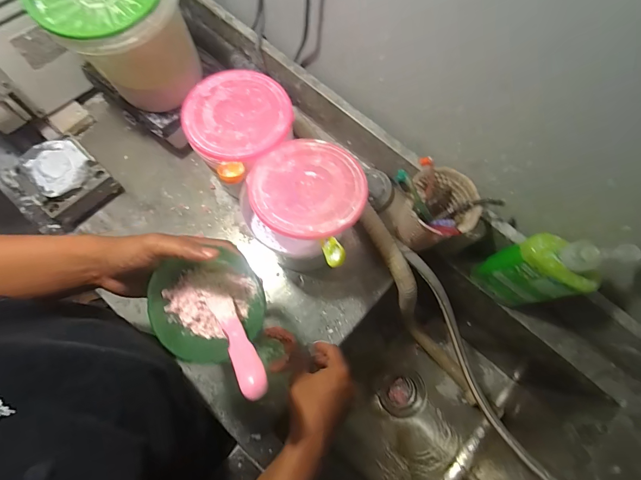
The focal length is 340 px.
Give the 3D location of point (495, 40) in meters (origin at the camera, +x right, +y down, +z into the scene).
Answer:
(0.207, -0.236, 0.407)

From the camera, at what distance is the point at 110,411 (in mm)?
301

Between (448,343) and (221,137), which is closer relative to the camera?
(221,137)

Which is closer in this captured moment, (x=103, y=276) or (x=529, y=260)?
(x=103, y=276)

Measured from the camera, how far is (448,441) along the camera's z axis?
0.778m

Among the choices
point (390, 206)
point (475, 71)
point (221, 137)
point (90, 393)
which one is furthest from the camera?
point (390, 206)

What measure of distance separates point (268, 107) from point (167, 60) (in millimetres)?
201

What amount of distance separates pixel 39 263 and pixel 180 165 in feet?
1.133

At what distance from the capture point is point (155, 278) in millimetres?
363

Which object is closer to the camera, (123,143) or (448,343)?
(123,143)

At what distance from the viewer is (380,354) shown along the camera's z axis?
84.0cm

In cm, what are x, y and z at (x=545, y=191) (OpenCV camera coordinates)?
(30.0, -6.4, 45.9)

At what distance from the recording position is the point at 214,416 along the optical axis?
1.737 feet

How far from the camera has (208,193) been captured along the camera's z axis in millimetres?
640

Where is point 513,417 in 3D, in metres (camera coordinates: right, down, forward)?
(0.426, 0.391, 0.759)

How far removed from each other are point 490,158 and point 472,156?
0.027 meters

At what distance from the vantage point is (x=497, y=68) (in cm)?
42.0

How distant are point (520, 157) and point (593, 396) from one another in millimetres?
466

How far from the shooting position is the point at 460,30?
417 millimetres

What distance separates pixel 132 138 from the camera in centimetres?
66.6

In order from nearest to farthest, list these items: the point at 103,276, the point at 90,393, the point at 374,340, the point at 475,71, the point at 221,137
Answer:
the point at 90,393, the point at 103,276, the point at 475,71, the point at 221,137, the point at 374,340

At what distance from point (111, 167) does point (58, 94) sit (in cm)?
25.5

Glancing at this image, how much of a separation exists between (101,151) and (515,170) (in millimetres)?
705
